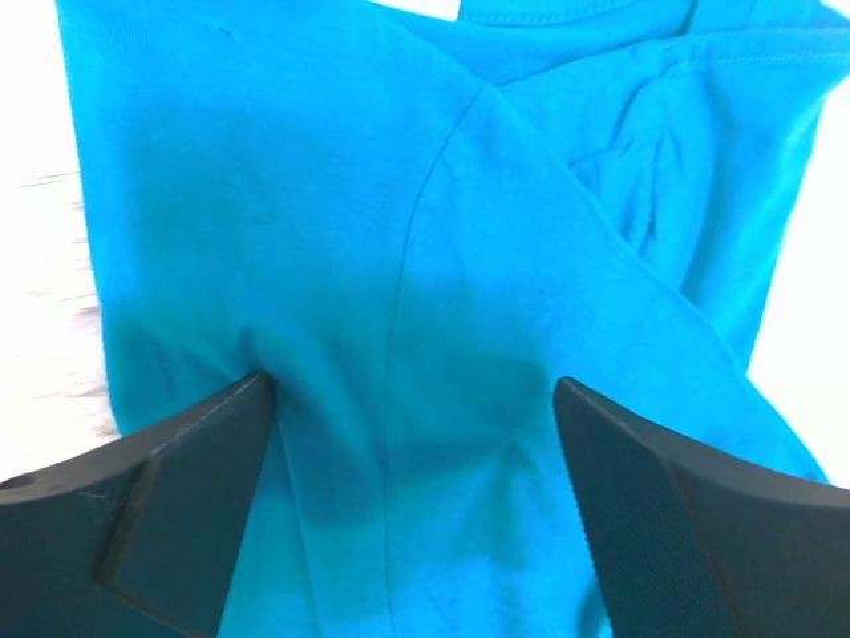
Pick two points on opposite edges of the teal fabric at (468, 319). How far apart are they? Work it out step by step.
Real span ~ 19.8 cm
Endpoints: (104, 319), (760, 319)
Span in the image = 760 - 104 = 656 px
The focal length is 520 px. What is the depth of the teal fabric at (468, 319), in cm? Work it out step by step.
Depth = focal length * real span / span in the image = 520 * 19.8 / 656 = 15.7 cm
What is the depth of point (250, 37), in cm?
13.3
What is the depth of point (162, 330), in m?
0.141
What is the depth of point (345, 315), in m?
0.146
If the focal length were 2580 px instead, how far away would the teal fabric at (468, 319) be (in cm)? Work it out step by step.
Depth = focal length * real span / span in the image = 2580 * 19.8 / 656 = 77.9 cm
